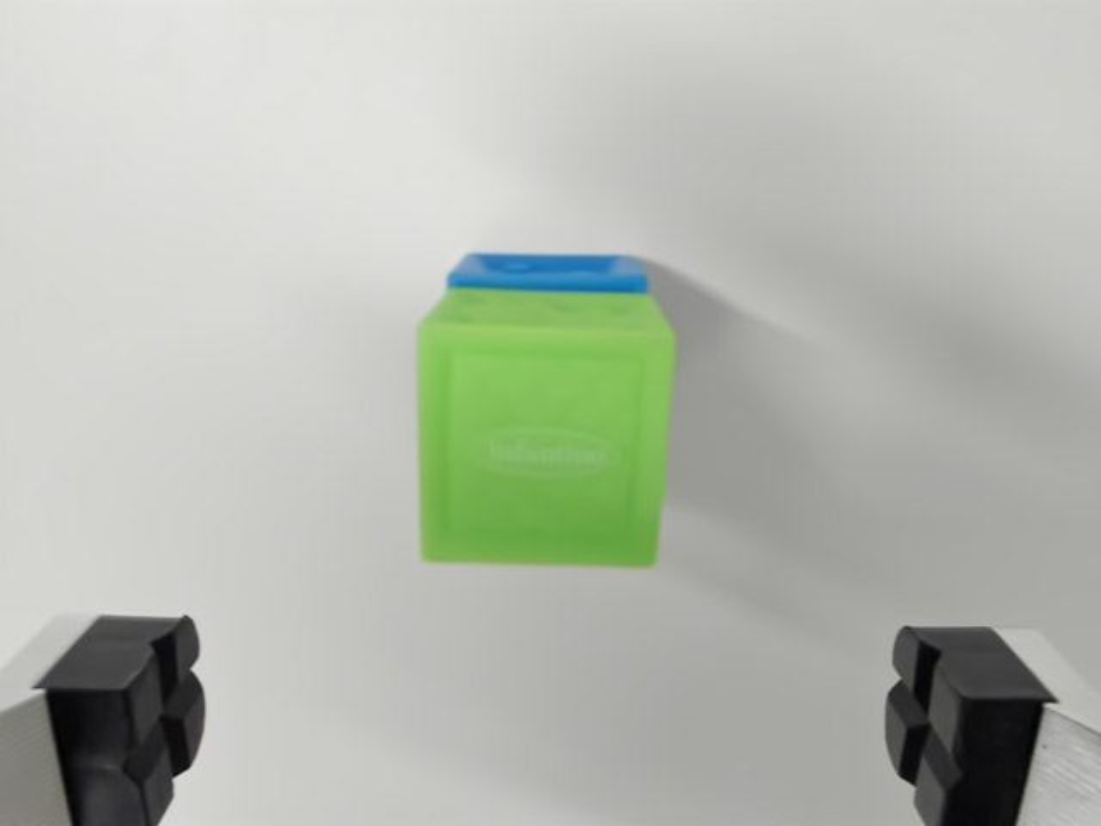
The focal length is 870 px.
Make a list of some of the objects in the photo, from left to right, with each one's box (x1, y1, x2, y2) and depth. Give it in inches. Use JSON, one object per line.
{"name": "green block", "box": [418, 289, 674, 566], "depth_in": 7.3}
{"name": "blue block", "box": [447, 253, 649, 293], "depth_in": 9.5}

